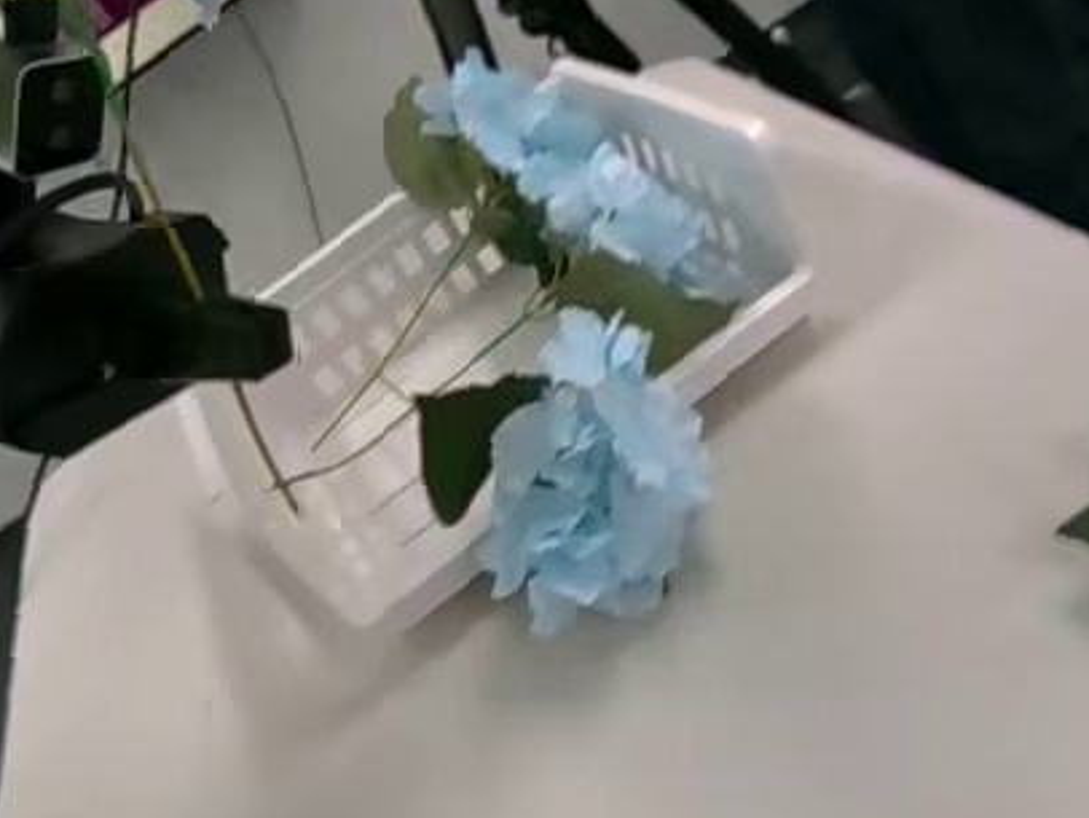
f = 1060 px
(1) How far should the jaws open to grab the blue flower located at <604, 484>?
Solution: 4.0 inches
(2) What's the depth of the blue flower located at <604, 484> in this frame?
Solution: 19.7 inches
